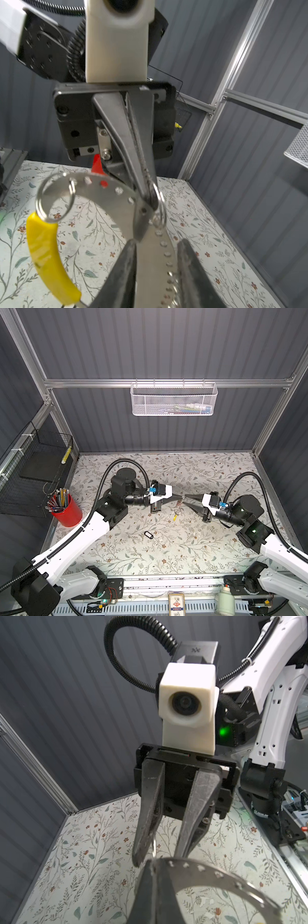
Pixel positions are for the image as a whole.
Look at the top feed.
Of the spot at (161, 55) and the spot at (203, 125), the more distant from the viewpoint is the spot at (203, 125).
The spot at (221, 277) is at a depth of 0.49 metres.
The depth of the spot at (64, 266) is 0.38 metres.
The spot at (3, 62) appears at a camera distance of 0.53 metres.
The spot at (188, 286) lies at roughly 0.07 metres from the camera.
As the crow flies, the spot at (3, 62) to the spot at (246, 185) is 0.91 metres.
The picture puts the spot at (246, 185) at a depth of 0.66 metres.
